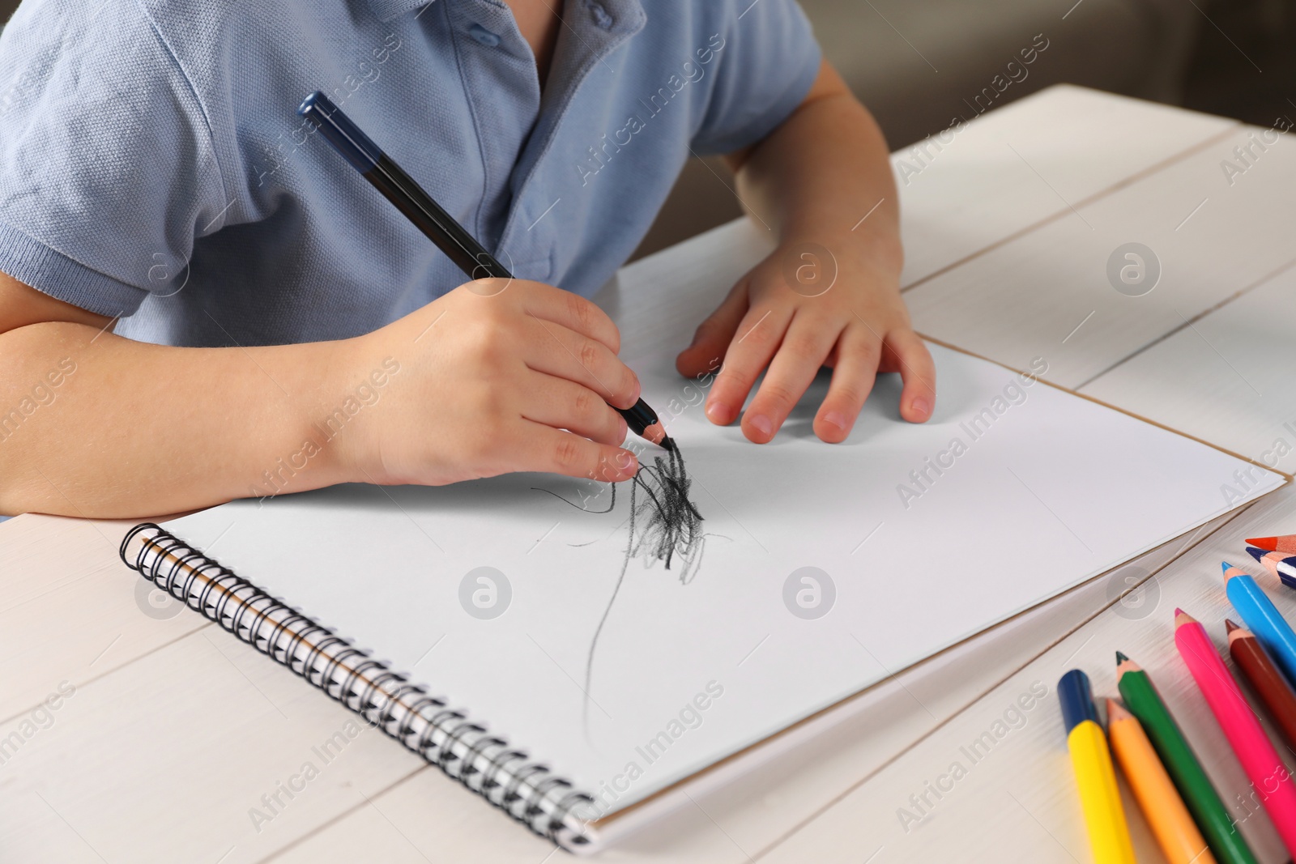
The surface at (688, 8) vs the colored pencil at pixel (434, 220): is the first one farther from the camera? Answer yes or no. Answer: yes
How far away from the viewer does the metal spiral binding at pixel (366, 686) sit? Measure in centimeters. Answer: Depth: 36.7 centimeters.
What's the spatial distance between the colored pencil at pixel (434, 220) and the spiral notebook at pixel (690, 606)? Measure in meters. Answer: I'd say 0.148 meters.
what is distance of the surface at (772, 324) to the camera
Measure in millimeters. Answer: The camera is 528 millimeters from the surface at (772, 324).
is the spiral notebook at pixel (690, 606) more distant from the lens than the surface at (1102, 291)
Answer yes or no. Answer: no
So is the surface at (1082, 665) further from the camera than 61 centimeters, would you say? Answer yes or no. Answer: no
